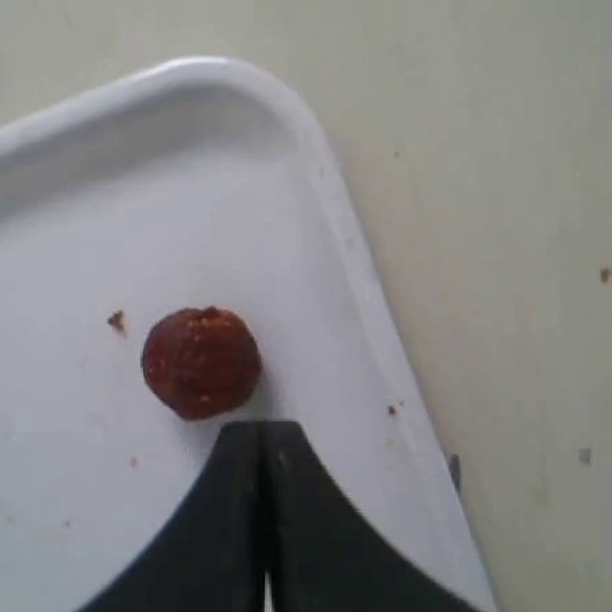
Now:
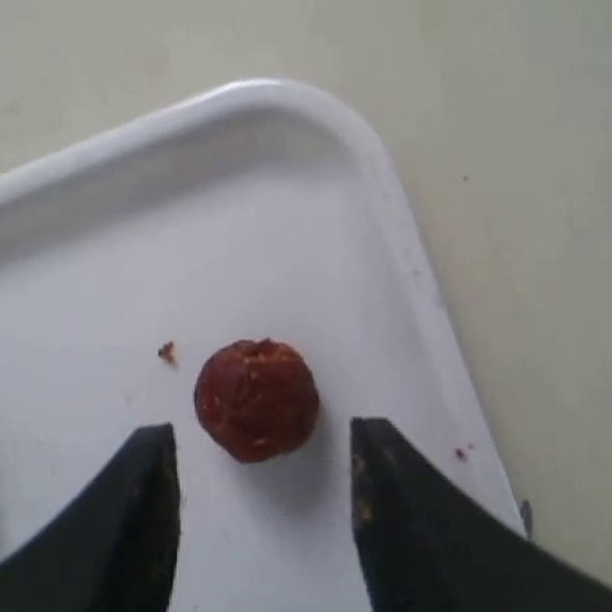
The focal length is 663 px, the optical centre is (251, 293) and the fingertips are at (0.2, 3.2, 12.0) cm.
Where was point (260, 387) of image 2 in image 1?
[203, 350]
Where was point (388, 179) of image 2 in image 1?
[323, 155]
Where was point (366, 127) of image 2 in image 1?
[302, 105]
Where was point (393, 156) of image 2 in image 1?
[328, 132]
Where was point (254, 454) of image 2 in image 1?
[199, 411]
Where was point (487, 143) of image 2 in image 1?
[418, 120]
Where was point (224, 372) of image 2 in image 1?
[169, 336]
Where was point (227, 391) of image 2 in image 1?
[172, 353]
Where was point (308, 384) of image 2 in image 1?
[249, 348]
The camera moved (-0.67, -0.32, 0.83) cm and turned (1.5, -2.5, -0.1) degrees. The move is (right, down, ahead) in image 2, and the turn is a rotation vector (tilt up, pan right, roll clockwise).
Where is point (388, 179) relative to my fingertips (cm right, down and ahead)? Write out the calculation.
Match in image 1: (323, 155)
Lens distortion: small
With the camera's turn undone = (323, 155) rotated by (-1.5, 2.5, 0.1) degrees = (352, 172)
Shift in x = 352 - 388 = -36 px
Pixels from centre = 352 - 251 = 101 px
Depth = (focal length * move right - pixels from centre * move ahead) / shift = (663 * (-0.67) - 101 * 0.83) / (-36) = (-444.21 - 83.83) / (-36) = -528.04 / (-36) = 14.7 cm
Right of the camera = (x - centre x) * depth / focal length = (388 - 251) * 14.7 / 663 = 3.0 cm
Down from the camera = (y - centre y) * depth / focal length = (179 - 293) * 14.7 / 663 = -2.5 cm
From the fingertips = (right, down, depth) - fingertips = (3.0, -2.5, 14.7) - (0.2, 3.2, 12.0) = (2.8, -5.7, 2.7) cm
Would the fingertips close on that exact spot? no
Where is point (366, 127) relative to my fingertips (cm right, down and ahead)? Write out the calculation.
Match in image 1: (302, 105)
Lens distortion: small
With the camera's turn undone = (302, 105) rotated by (-1.5, 2.5, 0.1) degrees = (331, 123)
Shift in x = 331 - 366 = -35 px
Pixels from centre = 331 - 251 = 80 px
Depth = (focal length * move right - pixels from centre * move ahead) / shift = (663 * (-0.67) - 80 * 0.83) / (-35) = (-444.21 - 66.4) / (-35) = -510.61 / (-35) = 14.6 cm
Right of the camera = (x - centre x) * depth / focal length = (366 - 251) * 14.6 / 663 = 2.5 cm
Down from the camera = (y - centre y) * depth / focal length = (127 - 293) * 14.6 / 663 = -3.7 cm
From the fingertips = (right, down, depth) - fingertips = (2.5, -3.7, 14.6) - (0.2, 3.2, 12.0) = (2.3, -6.9, 2.6) cm
Would the fingertips close on that exact spot? no
